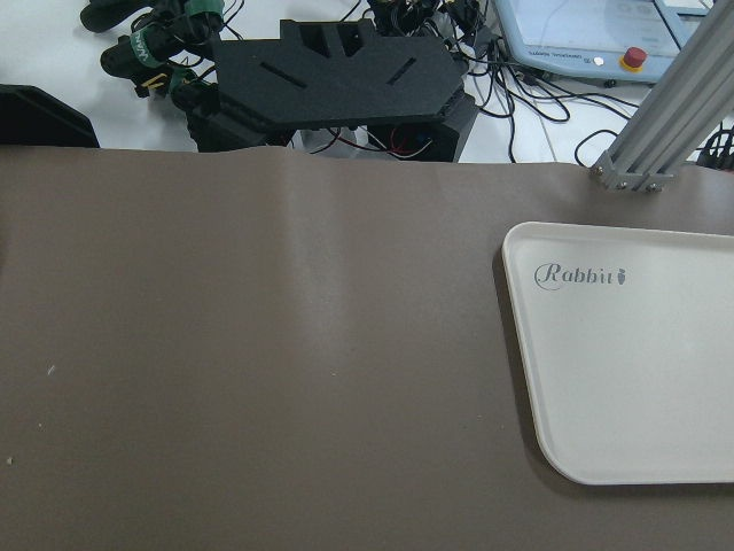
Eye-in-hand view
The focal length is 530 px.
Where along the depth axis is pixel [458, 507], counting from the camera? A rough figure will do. 35 centimetres
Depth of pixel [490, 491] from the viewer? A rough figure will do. 36 centimetres
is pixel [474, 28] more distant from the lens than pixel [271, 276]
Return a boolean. true
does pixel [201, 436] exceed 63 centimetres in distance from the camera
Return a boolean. false
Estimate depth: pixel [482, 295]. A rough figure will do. 44 centimetres
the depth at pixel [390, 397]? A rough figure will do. 38 centimetres
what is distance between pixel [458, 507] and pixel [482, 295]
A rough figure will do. 17 centimetres
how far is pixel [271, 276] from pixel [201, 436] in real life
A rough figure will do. 13 centimetres
